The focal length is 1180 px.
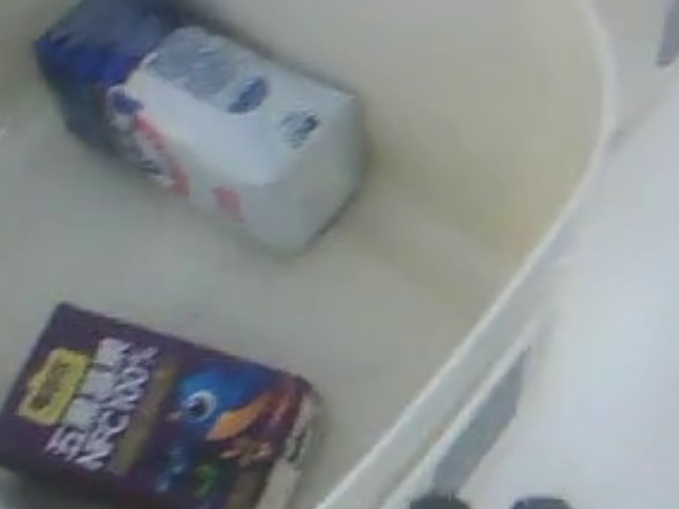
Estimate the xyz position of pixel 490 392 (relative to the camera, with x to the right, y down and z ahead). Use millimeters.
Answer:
(38, 35, 298)

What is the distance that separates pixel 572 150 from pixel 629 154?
0.126m

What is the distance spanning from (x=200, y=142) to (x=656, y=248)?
0.513 feet

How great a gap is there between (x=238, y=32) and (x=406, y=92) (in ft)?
0.240

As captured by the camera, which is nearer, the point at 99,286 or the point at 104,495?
the point at 104,495

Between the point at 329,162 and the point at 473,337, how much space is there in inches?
6.17

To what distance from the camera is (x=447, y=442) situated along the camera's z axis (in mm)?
285

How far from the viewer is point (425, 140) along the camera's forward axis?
14.72 inches

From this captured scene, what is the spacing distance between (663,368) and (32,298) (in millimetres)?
213

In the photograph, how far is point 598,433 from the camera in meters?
0.373

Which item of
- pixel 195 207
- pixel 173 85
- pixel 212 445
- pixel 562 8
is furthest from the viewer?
pixel 195 207

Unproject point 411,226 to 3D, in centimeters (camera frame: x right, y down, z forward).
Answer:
(2.5, -0.9, 40.5)

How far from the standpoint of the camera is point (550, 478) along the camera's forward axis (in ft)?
1.209

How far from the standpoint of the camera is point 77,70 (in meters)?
0.400

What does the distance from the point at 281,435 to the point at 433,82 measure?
11.2cm

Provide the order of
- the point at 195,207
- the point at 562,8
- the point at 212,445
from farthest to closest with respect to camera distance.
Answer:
the point at 195,207 > the point at 212,445 > the point at 562,8

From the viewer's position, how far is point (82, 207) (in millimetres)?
431

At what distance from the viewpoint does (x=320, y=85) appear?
38.3 cm

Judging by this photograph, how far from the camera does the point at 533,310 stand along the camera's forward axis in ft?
0.911

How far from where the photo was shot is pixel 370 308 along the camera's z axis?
39.4cm

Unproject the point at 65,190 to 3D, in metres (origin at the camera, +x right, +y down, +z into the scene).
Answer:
(-0.094, -0.022, 0.435)

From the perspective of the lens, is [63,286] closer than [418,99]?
No
